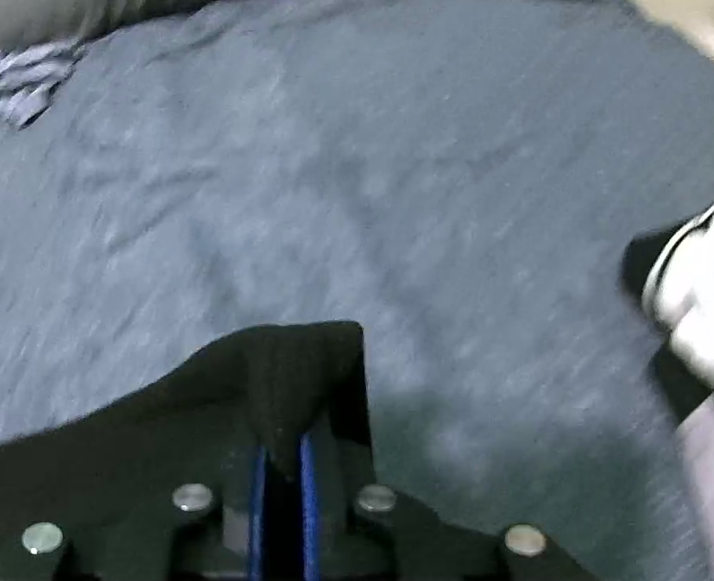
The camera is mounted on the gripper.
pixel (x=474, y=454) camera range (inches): 8
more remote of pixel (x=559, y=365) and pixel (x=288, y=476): pixel (x=559, y=365)
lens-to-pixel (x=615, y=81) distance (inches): 14
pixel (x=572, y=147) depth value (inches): 13
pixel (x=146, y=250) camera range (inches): 12
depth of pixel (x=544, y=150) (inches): 13
